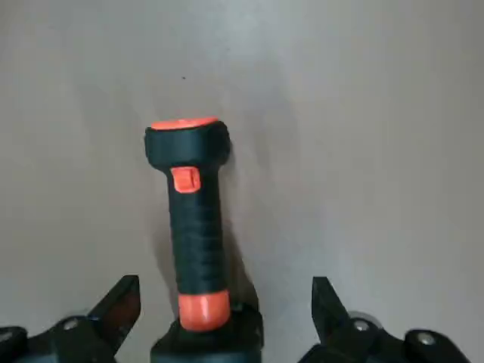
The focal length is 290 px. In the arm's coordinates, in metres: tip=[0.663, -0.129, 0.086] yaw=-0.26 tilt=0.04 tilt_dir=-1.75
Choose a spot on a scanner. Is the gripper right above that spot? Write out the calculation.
Scanner: pixel (193, 228)
Going straight down, the gripper lands at: (234, 231)
Offset right in the image ≈ -0.021 m
Offset up in the image ≈ 0.022 m
Image right, in the arm's axes = (cos(yaw), sin(yaw)) = (cos(-0.26), sin(-0.26)) = (0.966, -0.257)
Image up, in the arm's axes = (-sin(yaw), cos(yaw)) = (0.257, 0.966)
Move = offset right × image right + offset up × image up = -0.021 × (0.966, -0.257) + 0.022 × (0.257, 0.966) = (-0.015, 0.027) m
New position = tip + move = (0.663, -0.129) + (-0.015, 0.027) = (0.648, -0.102) m
Distance to move = √((-0.015)² + 0.027²) = 0.031 m
Lined up (within 0.02 m)? 0.031 ≥ 0.02, so no
